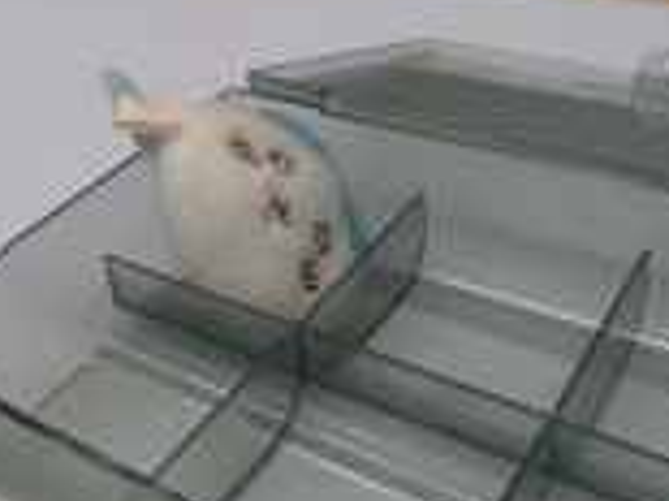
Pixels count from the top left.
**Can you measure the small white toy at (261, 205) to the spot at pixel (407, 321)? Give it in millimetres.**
55

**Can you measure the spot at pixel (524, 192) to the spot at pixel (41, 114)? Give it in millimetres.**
212

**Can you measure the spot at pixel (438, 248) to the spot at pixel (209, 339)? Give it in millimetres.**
68

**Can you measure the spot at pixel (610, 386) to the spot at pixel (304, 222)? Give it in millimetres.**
78

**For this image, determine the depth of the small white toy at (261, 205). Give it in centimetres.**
21.6

